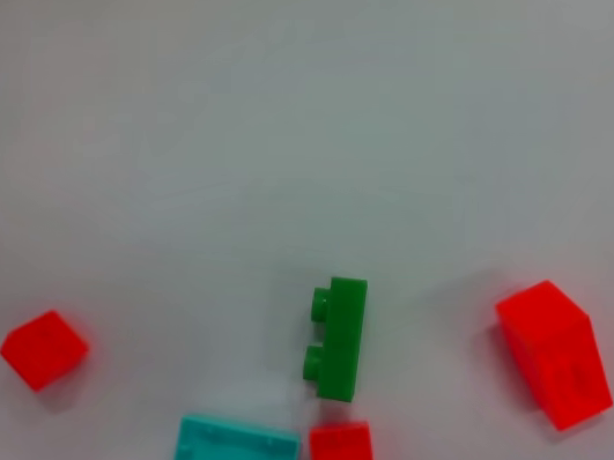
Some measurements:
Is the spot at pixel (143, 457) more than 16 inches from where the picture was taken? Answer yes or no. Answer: no
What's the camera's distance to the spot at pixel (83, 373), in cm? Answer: 19.7
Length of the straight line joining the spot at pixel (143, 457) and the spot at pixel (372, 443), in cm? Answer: 6.2
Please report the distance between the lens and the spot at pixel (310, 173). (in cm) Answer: 19.8
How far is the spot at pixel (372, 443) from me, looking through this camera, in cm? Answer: 19.0
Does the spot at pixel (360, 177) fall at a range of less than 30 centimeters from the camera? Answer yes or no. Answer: yes
